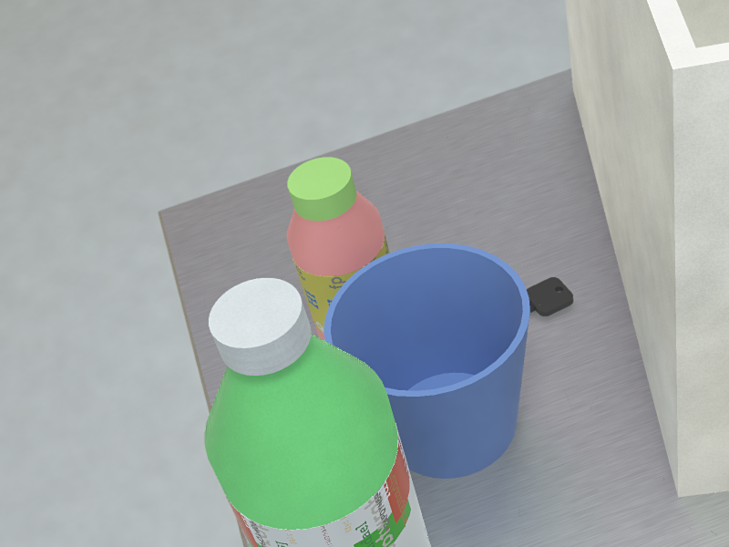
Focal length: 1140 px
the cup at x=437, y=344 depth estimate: 0.55 meters
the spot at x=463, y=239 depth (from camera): 0.63 meters
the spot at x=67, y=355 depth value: 1.84 meters
